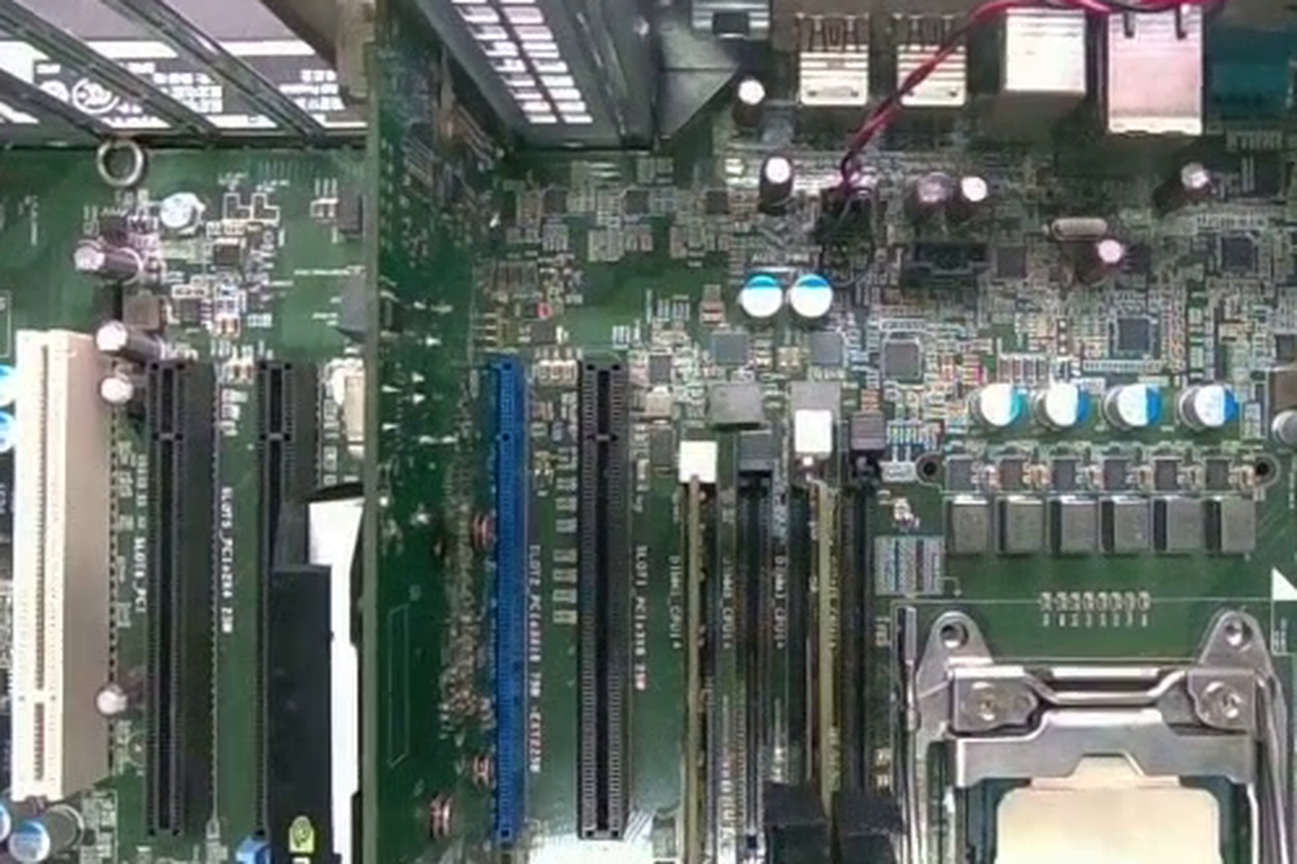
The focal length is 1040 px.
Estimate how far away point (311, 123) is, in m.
0.194
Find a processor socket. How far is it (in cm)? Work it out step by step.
Position in the image: (1102, 823)
Edge pixels: (994, 849), (1219, 846)
Span in the image = √((1219 − 994)² + (849 − 846)²) = 225 px
Physical span ≈ 4.3 cm
Depth = focal length × physical span / span in the image = 1040 × 4.3 / 225 = 19.9 cm
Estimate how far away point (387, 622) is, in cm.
13.5
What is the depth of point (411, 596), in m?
0.144
